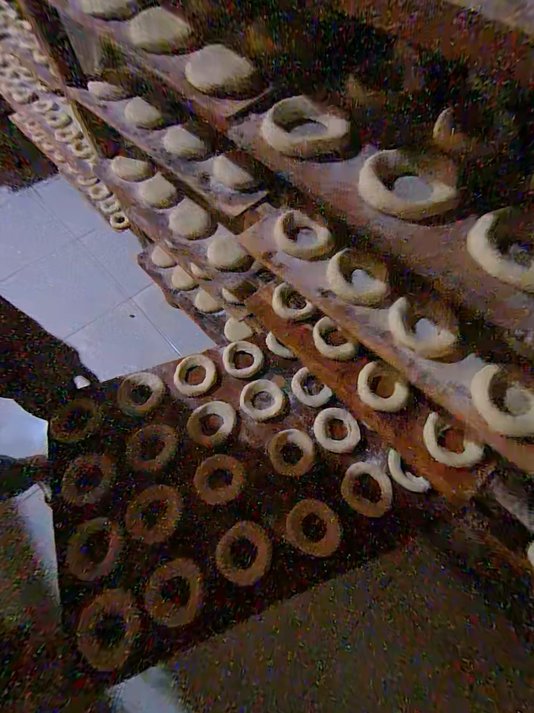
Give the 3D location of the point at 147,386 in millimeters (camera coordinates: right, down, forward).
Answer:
(-217, 54, 601)

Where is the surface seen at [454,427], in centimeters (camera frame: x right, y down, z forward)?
(26.1, 10.0, 46.3)

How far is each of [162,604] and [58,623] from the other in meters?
0.115

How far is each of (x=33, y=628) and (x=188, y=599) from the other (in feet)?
0.562

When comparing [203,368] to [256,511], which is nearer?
[256,511]

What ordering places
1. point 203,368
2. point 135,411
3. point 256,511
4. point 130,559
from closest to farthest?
1. point 130,559
2. point 256,511
3. point 135,411
4. point 203,368

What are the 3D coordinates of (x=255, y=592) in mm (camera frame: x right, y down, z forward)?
(-16, 314, 442)

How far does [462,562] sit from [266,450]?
31.2 centimetres

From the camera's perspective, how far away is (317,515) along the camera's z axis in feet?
1.688

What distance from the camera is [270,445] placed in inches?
22.50

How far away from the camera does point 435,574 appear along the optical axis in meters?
0.441

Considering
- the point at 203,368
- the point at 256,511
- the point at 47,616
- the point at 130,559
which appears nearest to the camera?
the point at 47,616

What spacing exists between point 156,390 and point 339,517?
375 millimetres

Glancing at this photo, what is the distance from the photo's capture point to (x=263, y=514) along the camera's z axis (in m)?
0.519

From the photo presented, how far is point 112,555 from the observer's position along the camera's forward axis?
45.8 centimetres

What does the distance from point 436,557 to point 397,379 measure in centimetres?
24.8

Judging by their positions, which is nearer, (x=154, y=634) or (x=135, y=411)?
(x=154, y=634)

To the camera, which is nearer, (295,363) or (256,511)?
(256,511)

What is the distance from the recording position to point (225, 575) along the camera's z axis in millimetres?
457

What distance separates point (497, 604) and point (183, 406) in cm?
51.5

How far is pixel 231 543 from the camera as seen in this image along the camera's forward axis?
49.0cm

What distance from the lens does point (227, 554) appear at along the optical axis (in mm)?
478

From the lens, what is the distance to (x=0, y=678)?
33.0 cm
